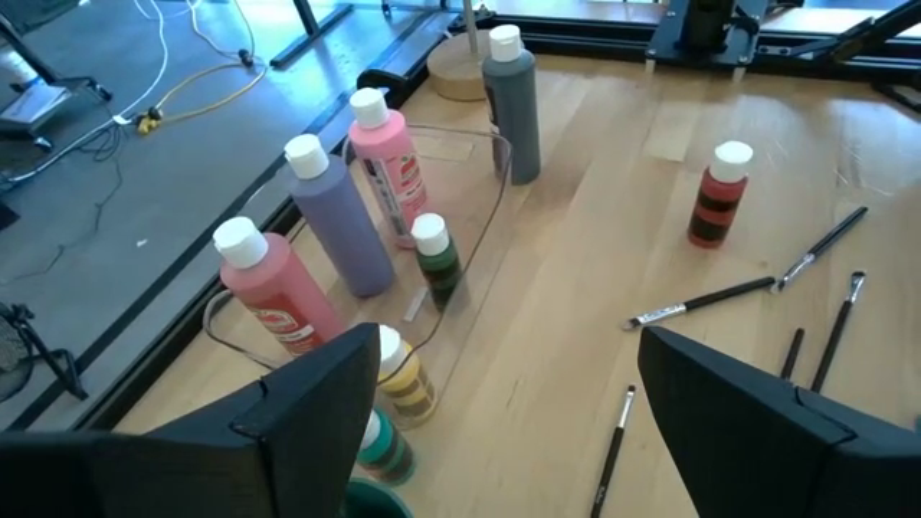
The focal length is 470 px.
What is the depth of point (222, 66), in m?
2.781
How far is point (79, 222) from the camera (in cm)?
202.6
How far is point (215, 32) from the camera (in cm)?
310.2
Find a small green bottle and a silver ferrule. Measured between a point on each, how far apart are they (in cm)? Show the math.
Small green bottle: at (436, 252), depth ≈ 36.6 cm
Silver ferrule: at (667, 314), depth ≈ 38.9 cm
Offset across the image ≈ 19.8 cm
Depth offset = 38.9 − 36.6 = 2.3 cm
Straight-line distance = √(offset across the image² + depth offset²) = √(19.8² + 2.3²) = 19.9 cm
